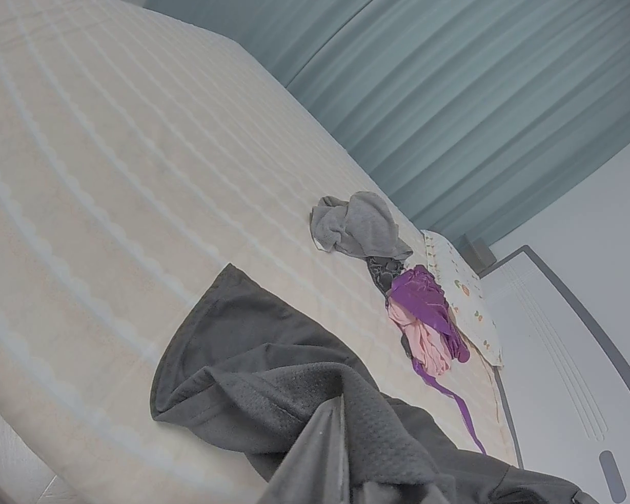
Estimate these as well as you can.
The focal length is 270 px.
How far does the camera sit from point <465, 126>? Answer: approximately 135.5 cm
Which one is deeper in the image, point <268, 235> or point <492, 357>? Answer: point <492, 357>
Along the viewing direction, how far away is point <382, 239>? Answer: approximately 62.0 cm
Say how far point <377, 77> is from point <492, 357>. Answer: approximately 159.8 cm
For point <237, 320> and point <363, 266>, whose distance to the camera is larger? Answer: point <363, 266>
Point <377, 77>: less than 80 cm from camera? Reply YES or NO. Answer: NO
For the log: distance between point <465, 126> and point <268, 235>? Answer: approximately 150.9 cm
